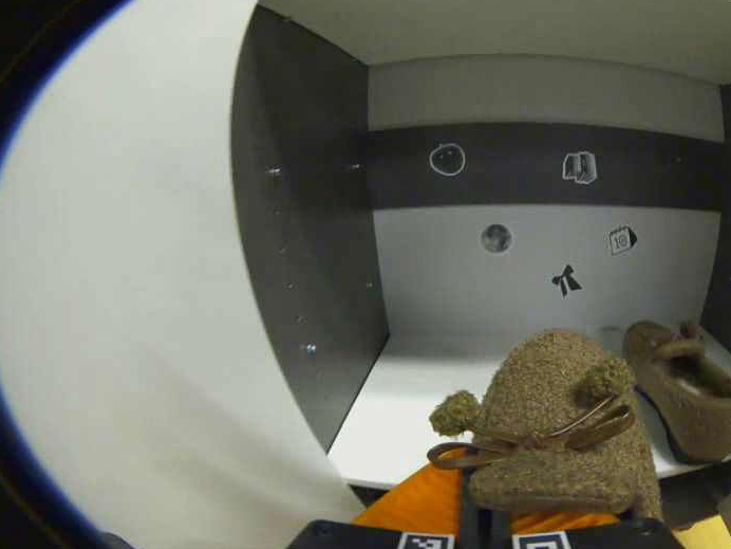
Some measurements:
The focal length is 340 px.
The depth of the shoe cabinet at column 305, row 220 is 28 centimeters.
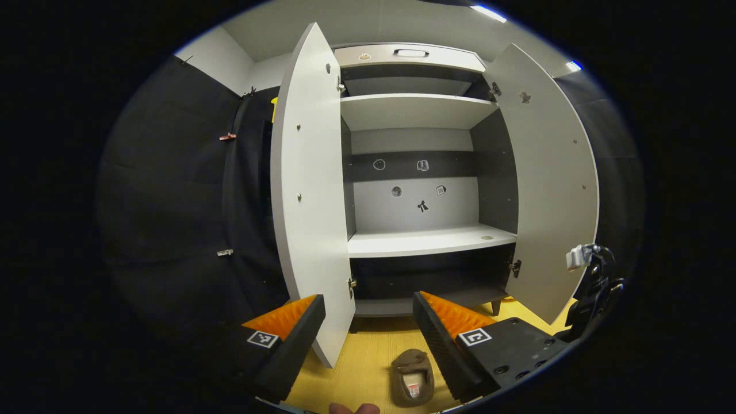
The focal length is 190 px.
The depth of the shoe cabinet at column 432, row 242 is 45 centimeters.
